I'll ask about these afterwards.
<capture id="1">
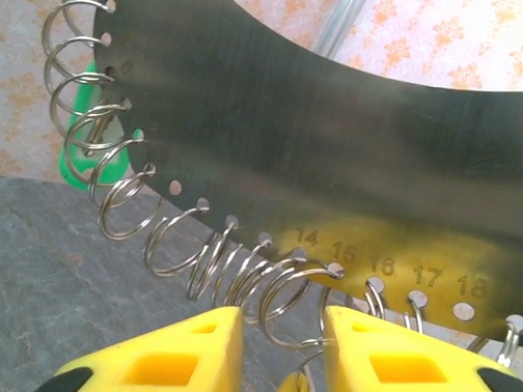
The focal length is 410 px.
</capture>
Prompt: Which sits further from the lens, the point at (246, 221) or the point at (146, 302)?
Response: the point at (146, 302)

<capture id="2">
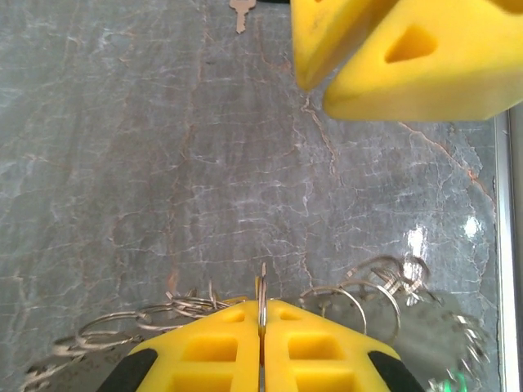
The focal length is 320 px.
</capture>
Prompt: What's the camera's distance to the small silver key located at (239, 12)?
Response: ~29.9cm

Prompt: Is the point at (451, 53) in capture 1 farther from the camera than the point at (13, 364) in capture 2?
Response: yes

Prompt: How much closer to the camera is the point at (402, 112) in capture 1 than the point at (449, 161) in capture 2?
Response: 12.6cm

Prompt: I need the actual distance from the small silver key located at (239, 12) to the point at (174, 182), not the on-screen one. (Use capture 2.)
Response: ~18.4cm

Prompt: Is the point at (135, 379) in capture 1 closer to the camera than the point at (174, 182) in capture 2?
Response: yes

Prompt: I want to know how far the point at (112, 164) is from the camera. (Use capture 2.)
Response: ~23.1cm

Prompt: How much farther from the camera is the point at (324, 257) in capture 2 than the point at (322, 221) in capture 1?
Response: 8.7cm

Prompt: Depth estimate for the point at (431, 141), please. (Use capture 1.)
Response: ~10.2cm

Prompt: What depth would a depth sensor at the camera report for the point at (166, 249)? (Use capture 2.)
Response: ~20.4cm

